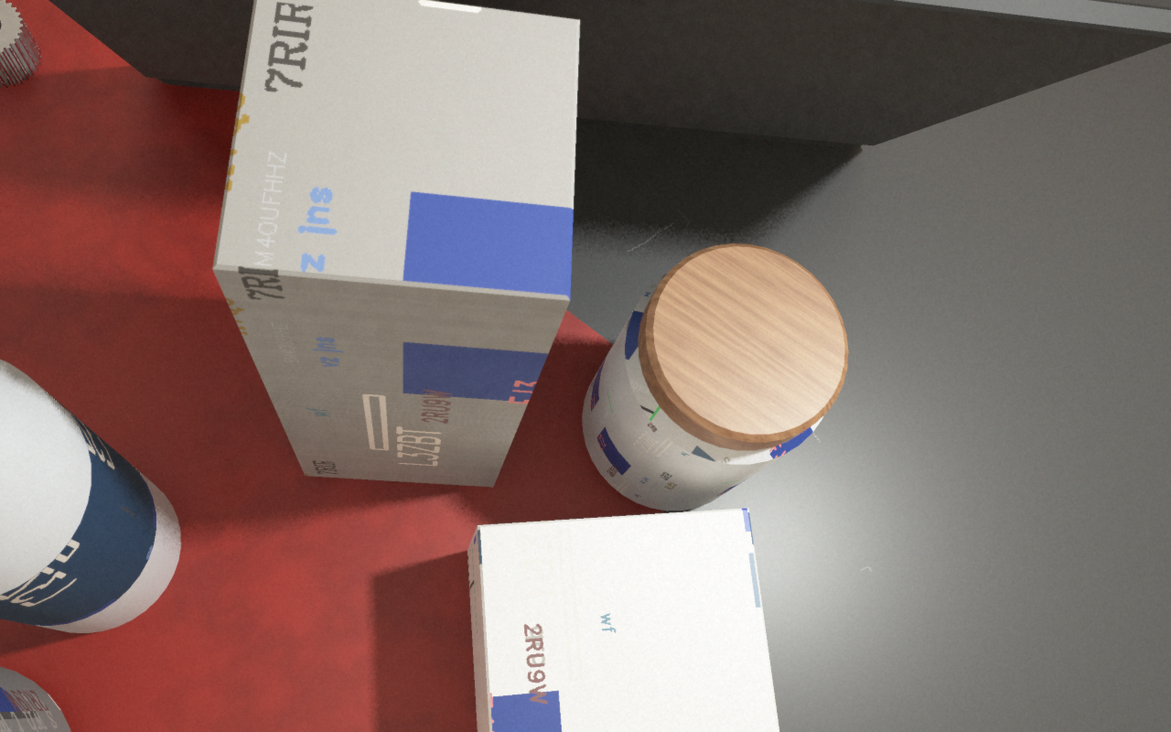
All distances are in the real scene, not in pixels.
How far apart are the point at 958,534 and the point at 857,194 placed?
0.160 m

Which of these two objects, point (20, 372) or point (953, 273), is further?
point (953, 273)

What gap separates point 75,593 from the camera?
0.295 metres

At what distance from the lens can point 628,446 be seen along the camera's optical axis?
0.358 meters

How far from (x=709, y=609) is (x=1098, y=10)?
212mm

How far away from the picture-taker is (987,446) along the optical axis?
1.462ft

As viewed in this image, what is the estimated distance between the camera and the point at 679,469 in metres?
0.345

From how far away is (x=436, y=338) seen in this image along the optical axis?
0.239 meters

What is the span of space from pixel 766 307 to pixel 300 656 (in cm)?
20.9

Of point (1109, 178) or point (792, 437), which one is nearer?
point (792, 437)

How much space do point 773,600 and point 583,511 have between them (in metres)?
0.084

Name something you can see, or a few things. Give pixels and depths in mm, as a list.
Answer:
- box (401, 227): 212 mm

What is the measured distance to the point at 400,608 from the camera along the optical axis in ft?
1.258

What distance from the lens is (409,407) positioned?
0.296 m

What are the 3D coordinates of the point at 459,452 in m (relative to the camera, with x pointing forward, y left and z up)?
(0.348, 0.043, -0.029)

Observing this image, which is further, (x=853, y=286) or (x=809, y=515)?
(x=853, y=286)

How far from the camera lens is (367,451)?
350 millimetres

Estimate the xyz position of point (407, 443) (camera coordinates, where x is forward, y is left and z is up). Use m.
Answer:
(0.338, 0.059, -0.025)
